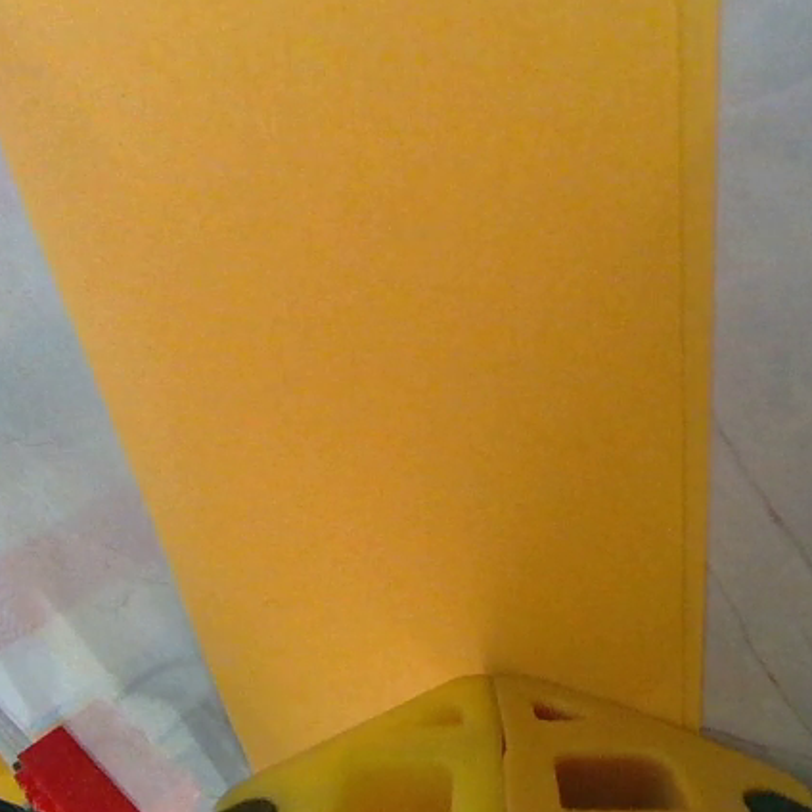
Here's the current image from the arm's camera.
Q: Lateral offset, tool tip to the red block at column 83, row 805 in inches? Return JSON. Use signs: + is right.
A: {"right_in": -6.7}
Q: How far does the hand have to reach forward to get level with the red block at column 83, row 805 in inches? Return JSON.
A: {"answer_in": 5.3}
